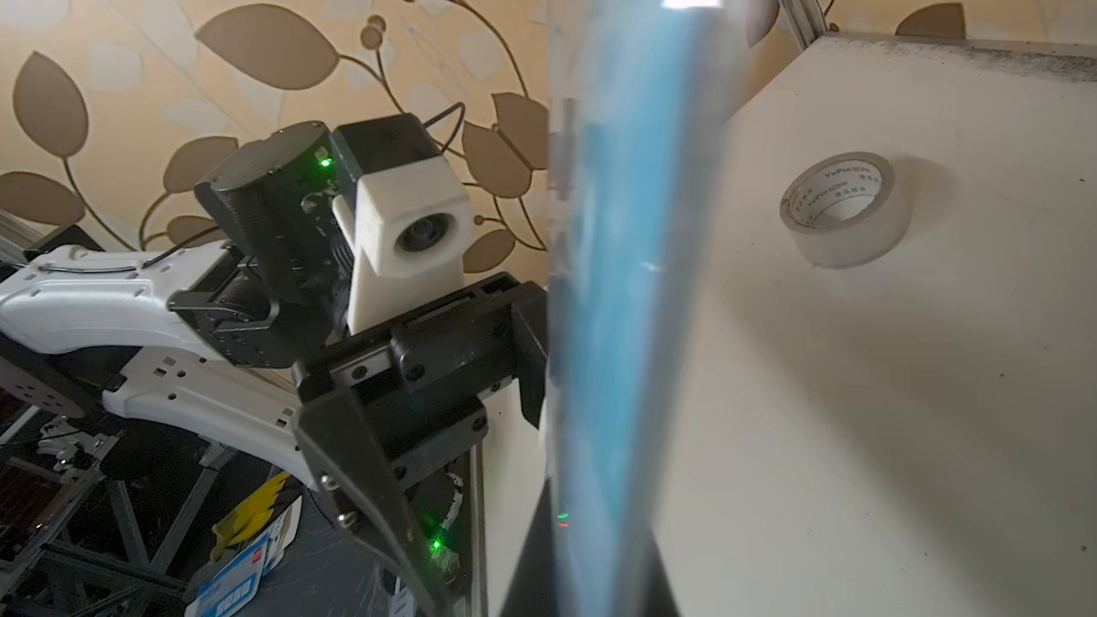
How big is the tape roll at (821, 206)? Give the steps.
Physical size ≈ 10.1 cm
Edge pixels: (821, 161), (871, 260)
Size in the image = sqrt((871 - 821)^2 + (260 - 161)^2) = 111 px
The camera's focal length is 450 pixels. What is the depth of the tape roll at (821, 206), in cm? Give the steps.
Depth = focal length * physical size / size in the image = 450 * 10.1 / 111 = 40.9 cm
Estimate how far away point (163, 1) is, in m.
0.534
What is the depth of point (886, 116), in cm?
48.8
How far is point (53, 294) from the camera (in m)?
0.303
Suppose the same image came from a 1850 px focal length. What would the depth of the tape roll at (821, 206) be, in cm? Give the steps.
Depth = focal length * physical size / size in the image = 1850 * 10.1 / 111 = 168.3 cm
